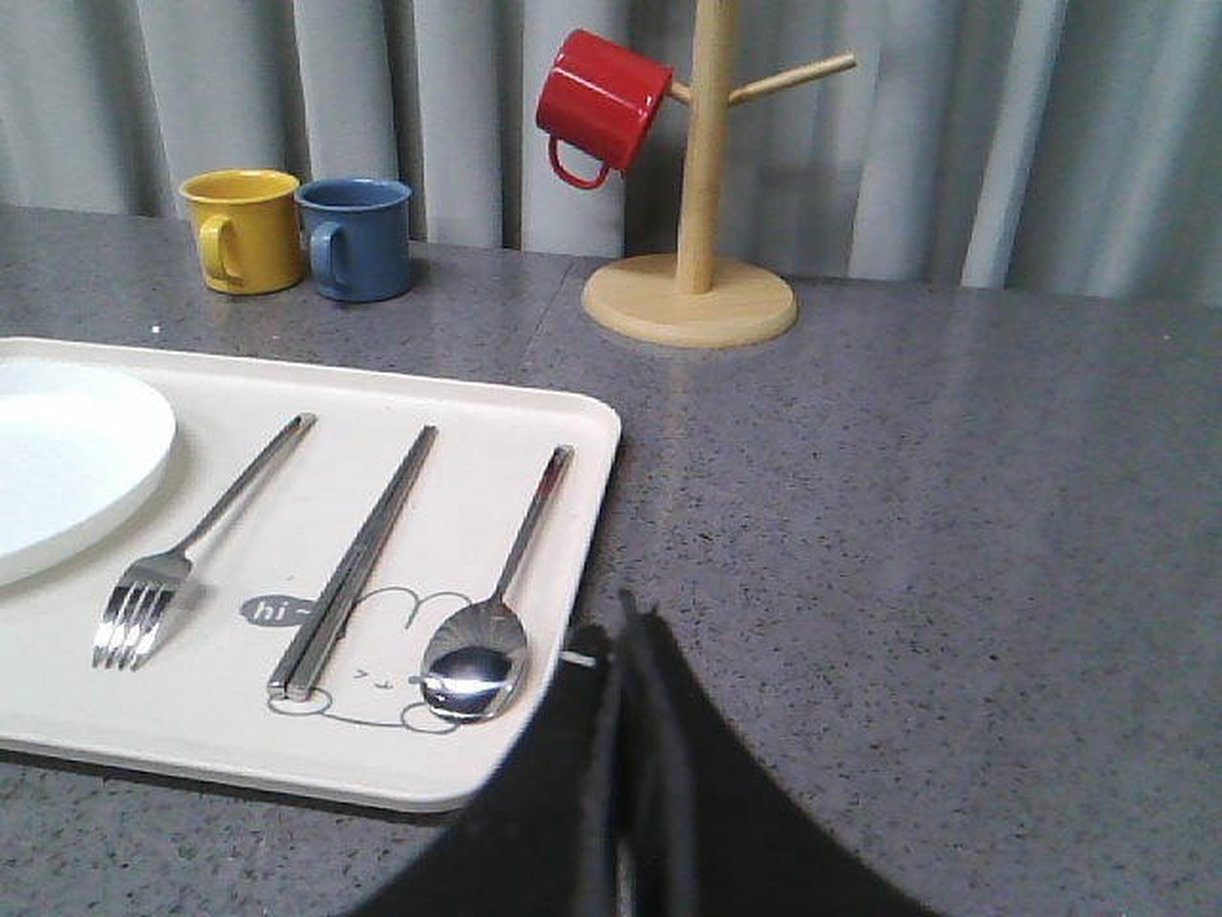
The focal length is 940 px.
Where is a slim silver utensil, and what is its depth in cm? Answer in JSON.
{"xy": [294, 677], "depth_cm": 33.6}
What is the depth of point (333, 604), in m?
0.370
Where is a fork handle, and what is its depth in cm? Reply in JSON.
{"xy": [302, 421], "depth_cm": 48.8}
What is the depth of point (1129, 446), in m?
0.507
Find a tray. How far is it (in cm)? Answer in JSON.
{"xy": [193, 715], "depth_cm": 32.2}
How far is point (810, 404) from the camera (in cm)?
53.6
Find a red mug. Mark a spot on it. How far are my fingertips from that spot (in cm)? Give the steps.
Where the fingertips would meet: at (629, 694), depth ≈ 11.7 cm
Red mug: at (604, 90), depth ≈ 57.9 cm
Ahead = object depth - fingertip depth = 57.9 - 11.7 = 46.2 cm
Right of the fingertips ≈ -0.3 cm
Down from the fingertips ≈ -24.4 cm
Distance = √(ahead² + right² + down²) = √(46.2² + (-0.3)² + (-24.4)²) = 52.2 cm
